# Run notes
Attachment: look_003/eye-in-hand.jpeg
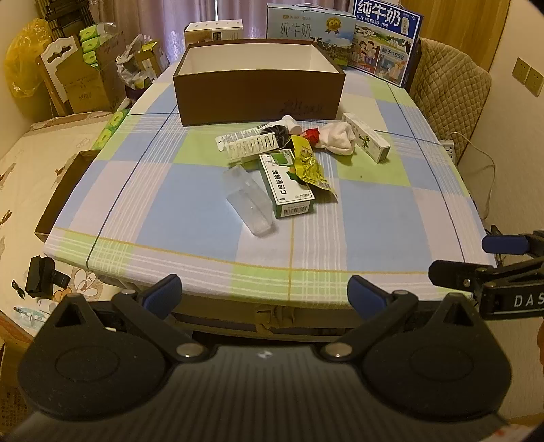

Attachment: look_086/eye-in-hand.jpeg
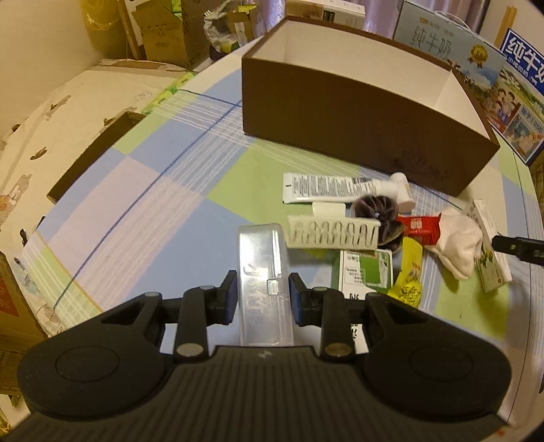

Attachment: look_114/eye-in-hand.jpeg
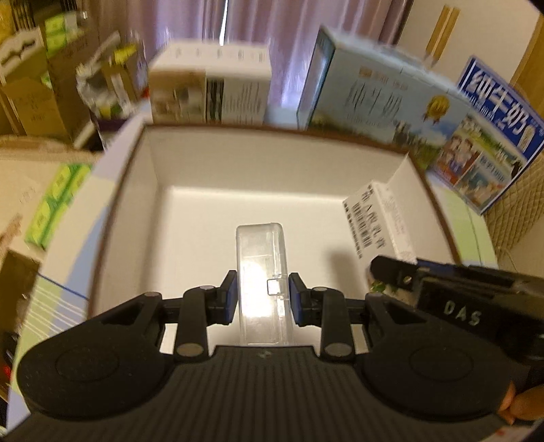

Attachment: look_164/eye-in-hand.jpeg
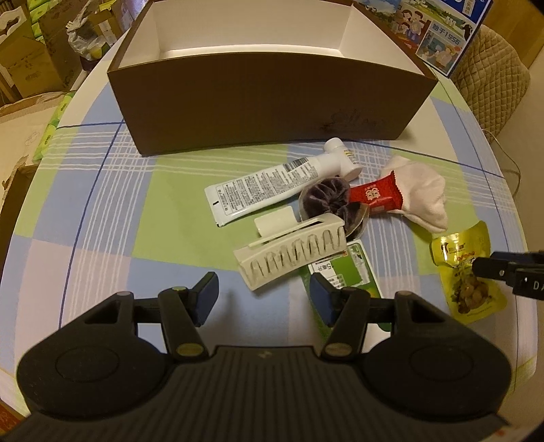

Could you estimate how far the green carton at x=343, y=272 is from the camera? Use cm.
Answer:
20 cm.
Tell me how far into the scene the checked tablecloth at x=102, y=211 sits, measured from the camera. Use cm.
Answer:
23 cm.
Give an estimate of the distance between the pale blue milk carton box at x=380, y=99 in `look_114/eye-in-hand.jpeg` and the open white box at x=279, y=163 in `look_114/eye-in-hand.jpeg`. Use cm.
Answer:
19 cm.
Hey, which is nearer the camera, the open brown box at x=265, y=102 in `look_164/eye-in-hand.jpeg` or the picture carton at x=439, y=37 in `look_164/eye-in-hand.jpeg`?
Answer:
The open brown box.
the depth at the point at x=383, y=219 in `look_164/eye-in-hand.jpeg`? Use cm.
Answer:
26 cm.
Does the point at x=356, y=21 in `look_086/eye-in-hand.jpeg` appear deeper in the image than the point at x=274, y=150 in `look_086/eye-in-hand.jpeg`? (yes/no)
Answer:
Yes.
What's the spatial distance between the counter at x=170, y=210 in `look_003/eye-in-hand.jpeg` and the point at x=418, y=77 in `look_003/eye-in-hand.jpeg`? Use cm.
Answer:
95 cm.
